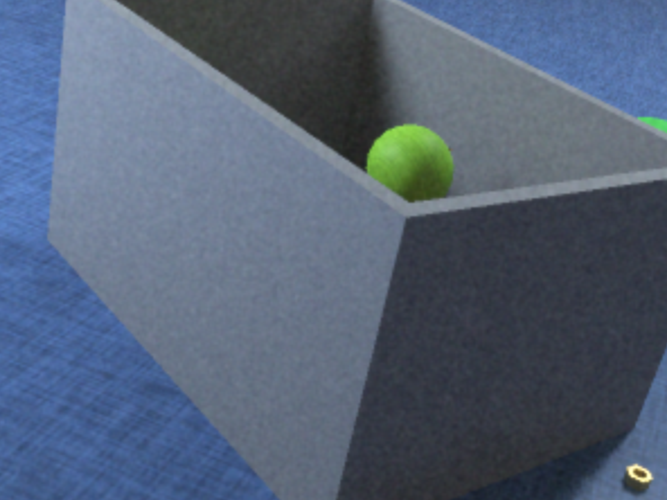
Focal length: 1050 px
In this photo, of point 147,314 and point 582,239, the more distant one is point 147,314.
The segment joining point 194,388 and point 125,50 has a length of 238 mm.
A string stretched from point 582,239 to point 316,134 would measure 412 mm.
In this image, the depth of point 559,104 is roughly 796 mm.
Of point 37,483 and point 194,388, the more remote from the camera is point 194,388.
